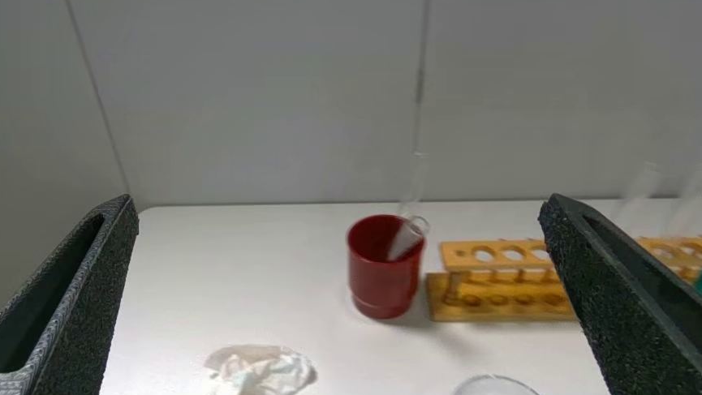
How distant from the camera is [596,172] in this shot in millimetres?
735

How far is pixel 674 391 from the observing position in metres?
0.082

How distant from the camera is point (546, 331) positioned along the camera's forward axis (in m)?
0.569

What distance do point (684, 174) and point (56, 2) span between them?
0.819 metres

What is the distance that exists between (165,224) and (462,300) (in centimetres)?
42.0

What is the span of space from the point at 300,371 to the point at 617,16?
0.513 meters

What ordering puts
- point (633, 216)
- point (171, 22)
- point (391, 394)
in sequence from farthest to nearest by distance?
1. point (633, 216)
2. point (171, 22)
3. point (391, 394)

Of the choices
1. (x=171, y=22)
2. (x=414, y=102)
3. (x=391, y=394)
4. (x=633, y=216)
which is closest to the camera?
(x=391, y=394)

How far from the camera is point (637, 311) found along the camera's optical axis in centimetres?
9.2

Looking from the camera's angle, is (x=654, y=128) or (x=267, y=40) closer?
(x=267, y=40)

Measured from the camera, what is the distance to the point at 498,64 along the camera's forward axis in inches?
25.29

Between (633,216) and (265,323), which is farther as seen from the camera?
(633,216)

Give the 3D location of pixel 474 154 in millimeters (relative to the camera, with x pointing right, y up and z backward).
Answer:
(160, 56, -715)

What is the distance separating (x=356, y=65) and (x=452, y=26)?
0.116 metres

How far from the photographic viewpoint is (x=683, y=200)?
0.748m

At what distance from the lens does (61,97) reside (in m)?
0.650

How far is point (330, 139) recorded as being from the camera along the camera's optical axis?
2.289 feet

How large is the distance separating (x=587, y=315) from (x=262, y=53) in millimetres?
576

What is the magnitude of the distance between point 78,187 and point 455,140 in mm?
539

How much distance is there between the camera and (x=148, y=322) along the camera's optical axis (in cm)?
58.2

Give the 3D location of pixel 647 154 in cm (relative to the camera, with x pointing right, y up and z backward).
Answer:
(38.1, 5.4, -71.9)

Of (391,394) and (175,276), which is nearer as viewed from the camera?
(391,394)

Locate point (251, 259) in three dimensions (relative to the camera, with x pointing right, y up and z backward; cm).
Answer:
(-13.0, -8.0, -66.6)
